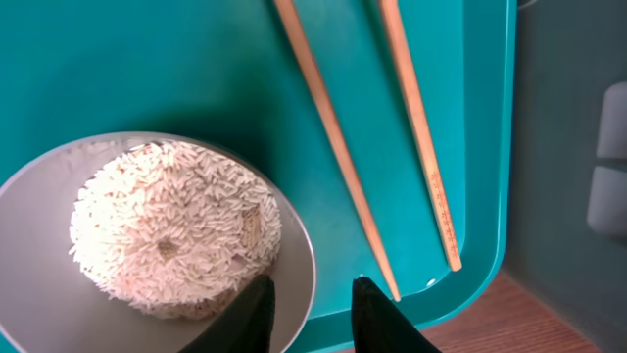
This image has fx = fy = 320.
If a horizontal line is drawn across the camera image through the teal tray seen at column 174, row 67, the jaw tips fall below it.
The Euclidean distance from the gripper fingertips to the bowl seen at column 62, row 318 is 0.117 m.
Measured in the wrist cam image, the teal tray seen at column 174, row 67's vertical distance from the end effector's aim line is 0.055 m up.
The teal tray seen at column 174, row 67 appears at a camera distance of 0.138 m.
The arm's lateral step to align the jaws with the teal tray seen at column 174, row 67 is 0.061 m left.
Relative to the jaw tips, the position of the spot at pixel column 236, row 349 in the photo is lower.
